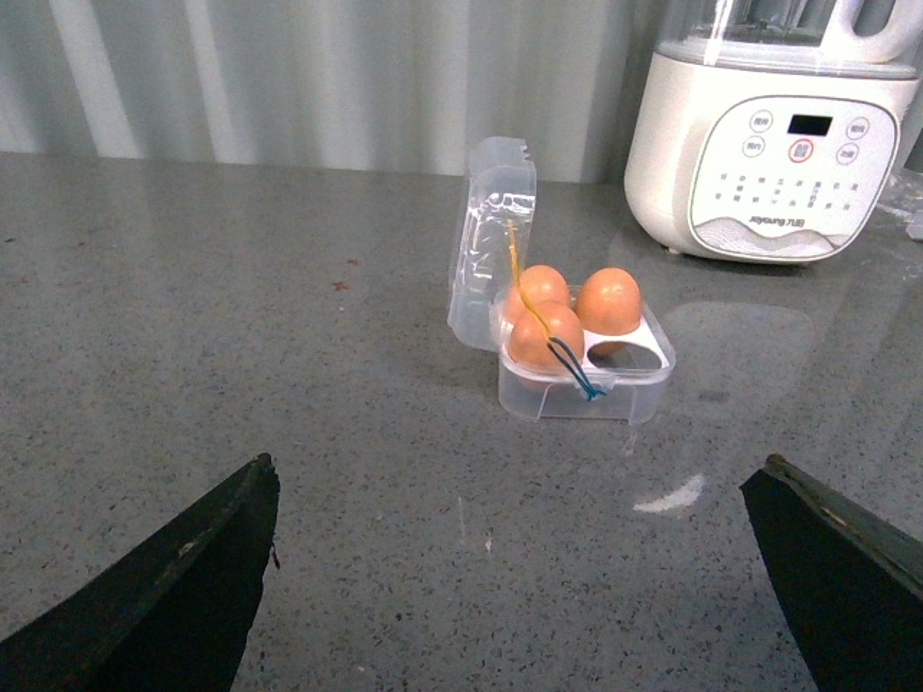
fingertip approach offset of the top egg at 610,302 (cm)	23.7
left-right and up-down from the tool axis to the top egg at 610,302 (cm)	right by 8.2, down by 7.6
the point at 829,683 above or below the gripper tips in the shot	below
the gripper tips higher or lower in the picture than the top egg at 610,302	lower
